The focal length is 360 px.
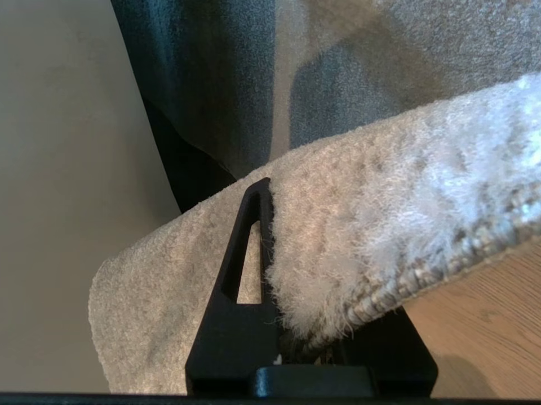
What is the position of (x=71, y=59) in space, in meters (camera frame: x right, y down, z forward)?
(-0.113, -0.082, 0.203)

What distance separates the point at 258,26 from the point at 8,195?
23.9 centimetres

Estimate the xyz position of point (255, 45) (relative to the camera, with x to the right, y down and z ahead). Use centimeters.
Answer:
(-1.4, -14.8, 34.2)

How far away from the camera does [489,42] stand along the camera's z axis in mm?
193

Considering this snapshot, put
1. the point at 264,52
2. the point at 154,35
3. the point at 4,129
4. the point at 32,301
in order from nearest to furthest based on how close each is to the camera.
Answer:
the point at 4,129 → the point at 32,301 → the point at 264,52 → the point at 154,35

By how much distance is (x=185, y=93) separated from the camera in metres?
0.49

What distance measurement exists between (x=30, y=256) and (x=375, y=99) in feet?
0.86

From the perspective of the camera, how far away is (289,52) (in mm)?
312

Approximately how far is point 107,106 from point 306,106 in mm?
172

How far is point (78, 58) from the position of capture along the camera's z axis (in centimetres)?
20.6

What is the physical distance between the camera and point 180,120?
555 millimetres

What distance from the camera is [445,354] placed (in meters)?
0.40

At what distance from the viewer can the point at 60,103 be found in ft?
0.69

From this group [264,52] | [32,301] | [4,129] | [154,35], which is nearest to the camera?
[4,129]

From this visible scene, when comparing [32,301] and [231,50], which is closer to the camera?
[32,301]

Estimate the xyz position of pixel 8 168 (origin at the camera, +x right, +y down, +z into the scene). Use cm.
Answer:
(-14.9, -1.9, 20.2)

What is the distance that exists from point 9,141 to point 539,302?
1.254 feet

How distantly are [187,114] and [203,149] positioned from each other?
0.186ft

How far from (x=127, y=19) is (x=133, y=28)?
0.01 meters

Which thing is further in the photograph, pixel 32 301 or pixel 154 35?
pixel 154 35

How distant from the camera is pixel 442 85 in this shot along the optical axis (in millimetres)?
220

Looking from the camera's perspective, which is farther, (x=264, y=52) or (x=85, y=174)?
(x=264, y=52)

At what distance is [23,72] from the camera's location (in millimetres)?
186
